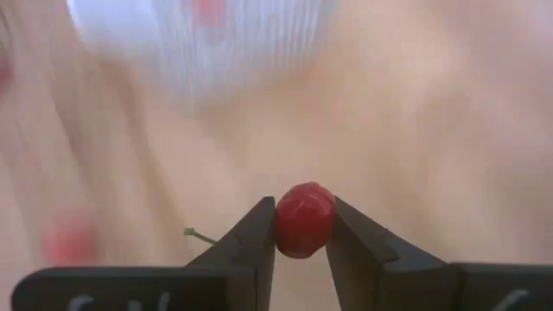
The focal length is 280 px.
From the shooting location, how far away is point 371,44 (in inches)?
8.58

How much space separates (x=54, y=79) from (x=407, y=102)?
27.4 centimetres

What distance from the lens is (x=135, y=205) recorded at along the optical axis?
0.191 m

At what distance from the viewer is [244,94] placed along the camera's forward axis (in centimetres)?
21.0

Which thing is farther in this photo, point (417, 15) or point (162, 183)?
point (417, 15)

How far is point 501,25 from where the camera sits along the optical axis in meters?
0.219

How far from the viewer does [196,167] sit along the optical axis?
0.646ft

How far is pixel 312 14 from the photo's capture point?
224 mm

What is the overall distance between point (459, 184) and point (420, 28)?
126mm

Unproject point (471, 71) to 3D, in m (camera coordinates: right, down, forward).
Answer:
(0.148, -0.065, 0.208)

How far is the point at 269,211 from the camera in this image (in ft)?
0.296

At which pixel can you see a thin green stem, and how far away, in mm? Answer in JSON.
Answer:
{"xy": [200, 235], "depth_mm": 183}

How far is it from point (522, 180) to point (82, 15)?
360 millimetres

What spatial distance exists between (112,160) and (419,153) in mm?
217

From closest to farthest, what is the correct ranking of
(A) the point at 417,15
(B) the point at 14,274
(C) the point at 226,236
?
(C) the point at 226,236, (B) the point at 14,274, (A) the point at 417,15

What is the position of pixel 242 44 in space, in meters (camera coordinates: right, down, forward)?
(-0.025, -0.088, 0.218)

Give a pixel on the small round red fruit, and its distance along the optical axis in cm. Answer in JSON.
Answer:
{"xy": [303, 226], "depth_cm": 8.8}

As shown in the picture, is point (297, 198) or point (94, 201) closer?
point (297, 198)

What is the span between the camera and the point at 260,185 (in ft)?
0.628
